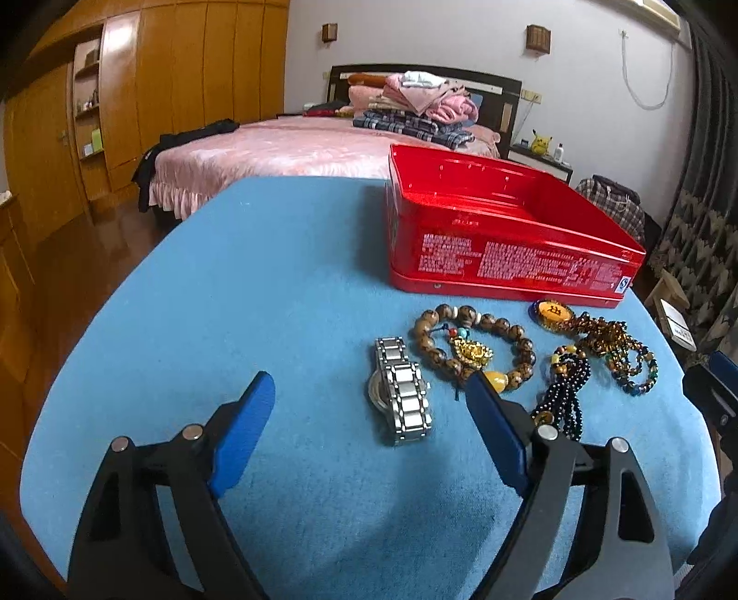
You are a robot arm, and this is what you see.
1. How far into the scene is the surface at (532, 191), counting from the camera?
The camera is separated from the surface at (532, 191) by 350 mm.
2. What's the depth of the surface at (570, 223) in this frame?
The range from the camera to the surface at (570, 223) is 289 mm.
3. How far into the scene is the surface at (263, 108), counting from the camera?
The surface at (263, 108) appears at a camera distance of 2696 mm.
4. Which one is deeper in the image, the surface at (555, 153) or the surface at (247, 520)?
Between the surface at (247, 520) and the surface at (555, 153), the greater distance from the camera belongs to the surface at (555, 153).
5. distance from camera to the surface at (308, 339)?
The camera sees the surface at (308, 339) at a depth of 165 mm.
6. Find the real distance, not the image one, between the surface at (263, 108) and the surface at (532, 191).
From the surface at (263, 108) to the surface at (532, 191) it is 3581 mm.
